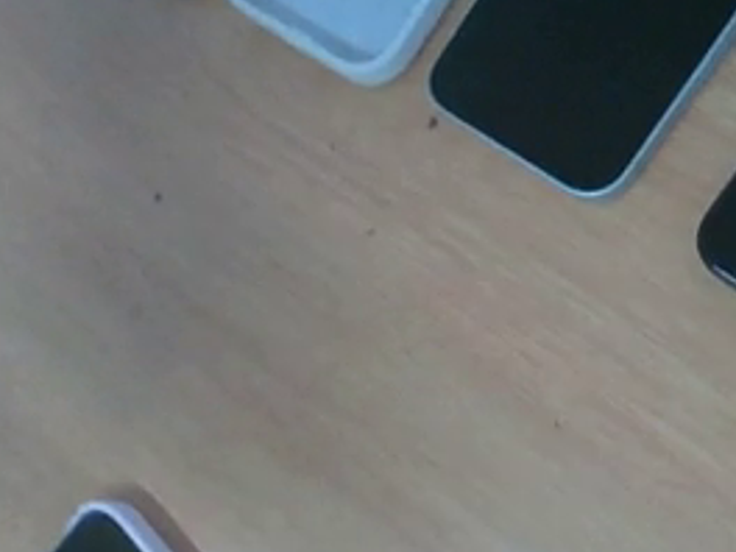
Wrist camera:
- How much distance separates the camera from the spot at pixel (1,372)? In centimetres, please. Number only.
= 38.6
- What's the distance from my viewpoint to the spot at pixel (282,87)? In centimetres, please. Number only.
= 35.9
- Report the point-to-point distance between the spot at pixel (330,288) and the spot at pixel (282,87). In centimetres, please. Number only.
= 7.0
